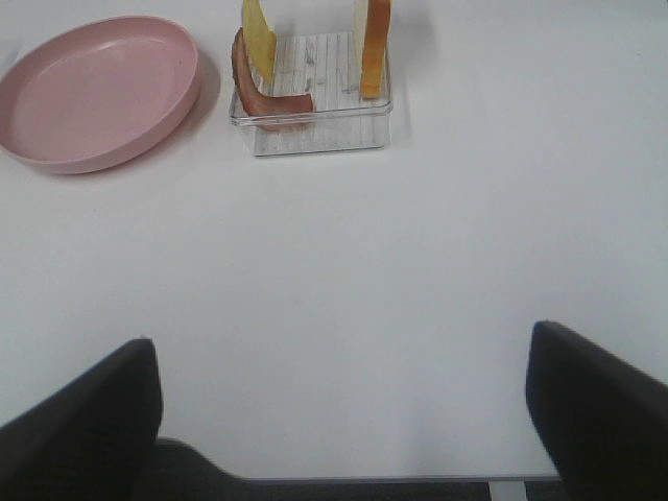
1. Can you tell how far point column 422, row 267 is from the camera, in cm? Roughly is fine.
approximately 38 centimetres
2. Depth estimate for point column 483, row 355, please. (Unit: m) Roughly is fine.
approximately 0.34 metres
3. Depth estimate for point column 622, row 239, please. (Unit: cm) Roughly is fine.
approximately 37 centimetres
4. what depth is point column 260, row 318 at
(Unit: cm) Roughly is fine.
approximately 37 centimetres
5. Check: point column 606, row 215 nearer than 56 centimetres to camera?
yep
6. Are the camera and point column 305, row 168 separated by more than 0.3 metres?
yep
